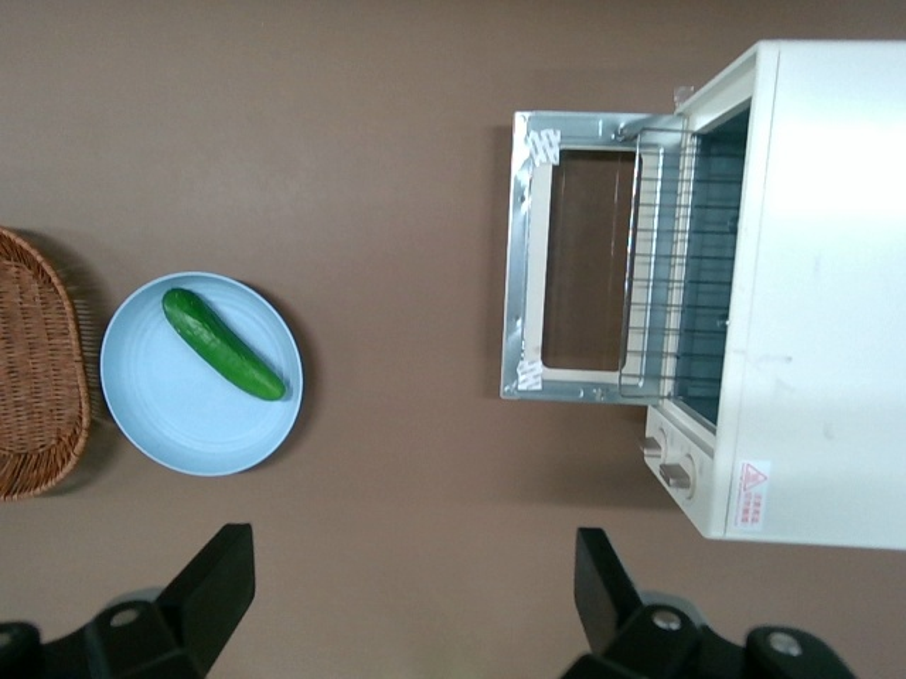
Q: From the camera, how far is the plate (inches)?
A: Approx. 24.0 inches.
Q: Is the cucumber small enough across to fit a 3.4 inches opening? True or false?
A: True.
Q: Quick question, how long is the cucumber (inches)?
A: Approx. 6.3 inches.
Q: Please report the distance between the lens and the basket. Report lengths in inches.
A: Approx. 24.2 inches.
